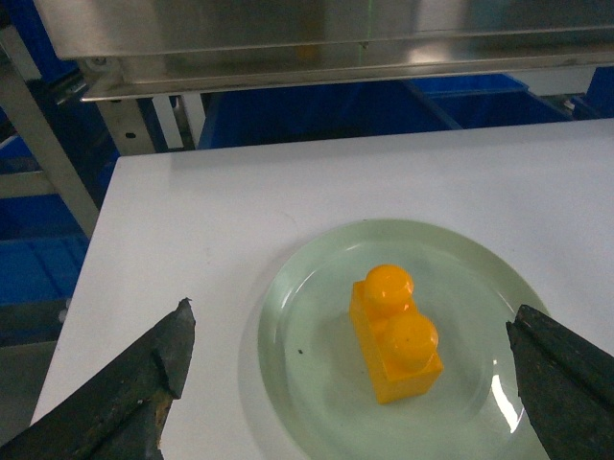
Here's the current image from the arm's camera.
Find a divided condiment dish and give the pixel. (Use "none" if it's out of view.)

none

What's the depth to the point at 236,218?

0.330m.

Tell me if the point at 108,252 is beyond 0.74m from the camera.

No.

Estimate the camera's range to the yellow brick. (Use "none" if it's out of view.)

0.192m.

Can you see a pale green dish?

Yes.

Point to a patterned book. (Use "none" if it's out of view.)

none

